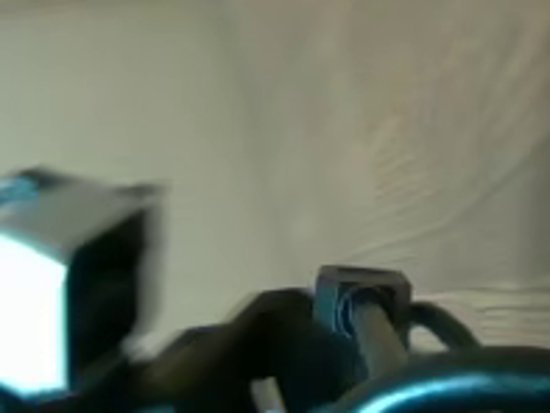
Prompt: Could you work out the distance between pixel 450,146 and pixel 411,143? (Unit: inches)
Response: 2.4 inches

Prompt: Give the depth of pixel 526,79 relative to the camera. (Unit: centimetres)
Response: 41.0 centimetres

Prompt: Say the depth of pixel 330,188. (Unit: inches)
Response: 31.2 inches

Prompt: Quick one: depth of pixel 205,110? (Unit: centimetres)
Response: 105.0 centimetres

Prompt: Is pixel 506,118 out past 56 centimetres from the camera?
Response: nope

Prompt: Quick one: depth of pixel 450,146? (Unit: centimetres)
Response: 51.5 centimetres

